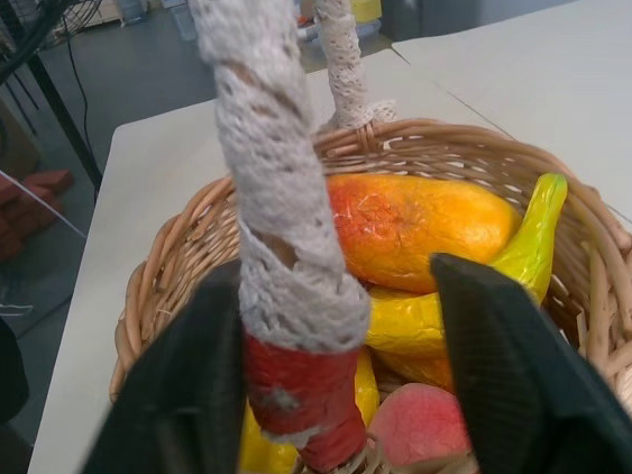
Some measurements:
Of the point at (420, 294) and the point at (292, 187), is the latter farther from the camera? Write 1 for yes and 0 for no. 0
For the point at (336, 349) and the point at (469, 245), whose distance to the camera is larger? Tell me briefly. Probably the point at (469, 245).
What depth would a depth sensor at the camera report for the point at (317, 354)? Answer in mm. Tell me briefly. Around 71 mm.
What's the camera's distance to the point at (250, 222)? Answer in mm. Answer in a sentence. The depth is 66 mm.
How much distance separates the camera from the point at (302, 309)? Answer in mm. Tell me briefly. Somewhere near 67 mm.
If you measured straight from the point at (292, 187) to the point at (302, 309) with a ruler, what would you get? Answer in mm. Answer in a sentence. It's about 19 mm.
